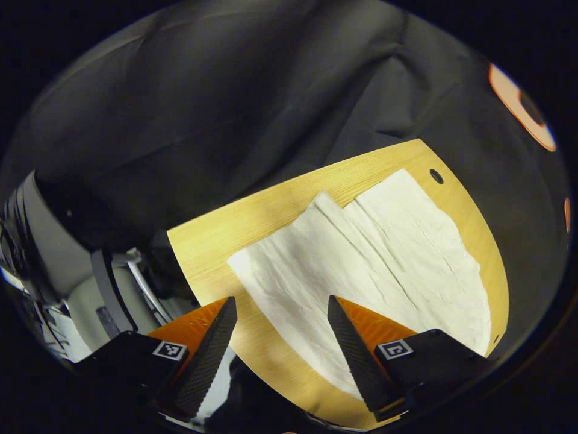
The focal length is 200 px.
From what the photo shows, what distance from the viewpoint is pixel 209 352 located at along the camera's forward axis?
6.8 centimetres

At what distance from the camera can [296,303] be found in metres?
0.205

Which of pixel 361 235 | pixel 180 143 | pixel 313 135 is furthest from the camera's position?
pixel 313 135

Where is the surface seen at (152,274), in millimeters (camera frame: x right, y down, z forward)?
(-392, 187, 428)

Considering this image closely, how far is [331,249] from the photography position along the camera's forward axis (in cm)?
24.9

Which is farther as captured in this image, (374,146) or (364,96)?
(374,146)

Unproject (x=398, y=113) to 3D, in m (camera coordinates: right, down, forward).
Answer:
(0.349, -0.371, 0.454)

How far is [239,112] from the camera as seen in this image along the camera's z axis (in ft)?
1.442

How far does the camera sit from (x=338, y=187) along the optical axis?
308mm

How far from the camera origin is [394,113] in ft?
1.503

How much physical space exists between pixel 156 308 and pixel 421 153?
880 millimetres

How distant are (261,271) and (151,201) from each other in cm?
51.3

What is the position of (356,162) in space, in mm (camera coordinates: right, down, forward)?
(135, -123, 353)

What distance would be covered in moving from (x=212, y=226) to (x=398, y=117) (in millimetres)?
628

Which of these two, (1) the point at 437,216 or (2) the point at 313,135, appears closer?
(1) the point at 437,216

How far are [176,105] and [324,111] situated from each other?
45.3 cm

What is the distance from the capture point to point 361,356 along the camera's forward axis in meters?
0.065

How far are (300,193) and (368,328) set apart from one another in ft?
0.766

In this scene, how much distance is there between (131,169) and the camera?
36.6cm

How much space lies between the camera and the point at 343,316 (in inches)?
4.23

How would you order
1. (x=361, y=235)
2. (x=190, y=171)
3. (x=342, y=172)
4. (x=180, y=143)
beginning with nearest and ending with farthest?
(x=361, y=235), (x=342, y=172), (x=180, y=143), (x=190, y=171)

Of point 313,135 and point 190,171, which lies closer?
point 190,171

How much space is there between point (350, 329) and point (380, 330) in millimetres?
18
